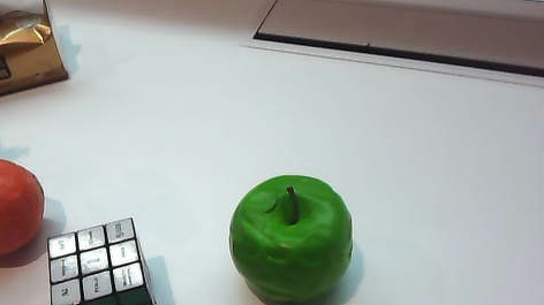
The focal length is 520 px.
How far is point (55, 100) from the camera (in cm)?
54.0
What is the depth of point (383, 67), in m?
0.51
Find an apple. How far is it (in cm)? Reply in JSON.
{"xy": [291, 245], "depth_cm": 30.6}
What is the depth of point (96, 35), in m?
0.61
